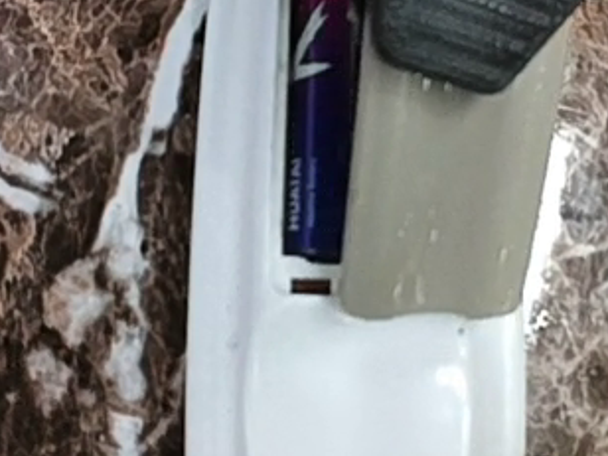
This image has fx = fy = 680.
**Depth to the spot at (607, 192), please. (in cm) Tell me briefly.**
The distance from the camera to the spot at (607, 192) is 11.4 cm.

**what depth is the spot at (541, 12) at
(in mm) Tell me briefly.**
The depth of the spot at (541, 12) is 63 mm.

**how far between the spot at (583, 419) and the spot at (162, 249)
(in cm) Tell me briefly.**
The real-world distance between the spot at (583, 419) and the spot at (162, 249) is approximately 7.7 cm.

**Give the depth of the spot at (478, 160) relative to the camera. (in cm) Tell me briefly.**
Seen from the camera, the spot at (478, 160) lies at a depth of 7.4 cm.

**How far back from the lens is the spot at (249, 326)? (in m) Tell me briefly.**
Relative to the camera, the spot at (249, 326) sits at a depth of 0.089 m.

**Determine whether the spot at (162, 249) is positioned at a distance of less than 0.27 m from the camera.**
Yes

